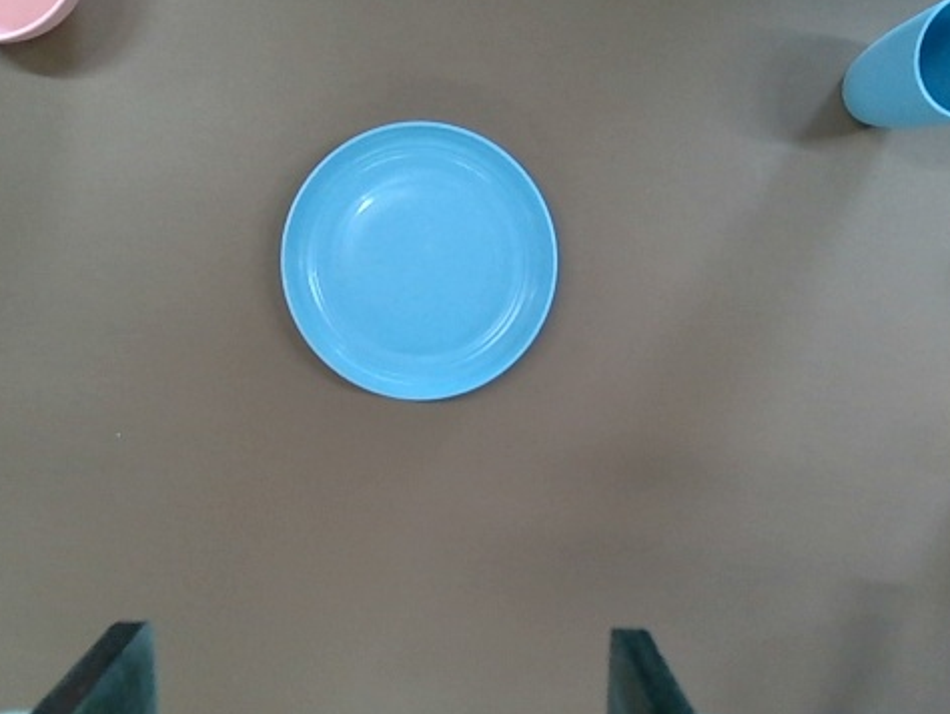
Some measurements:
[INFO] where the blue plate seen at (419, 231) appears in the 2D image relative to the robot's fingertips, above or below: above
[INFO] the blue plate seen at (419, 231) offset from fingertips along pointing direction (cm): 42
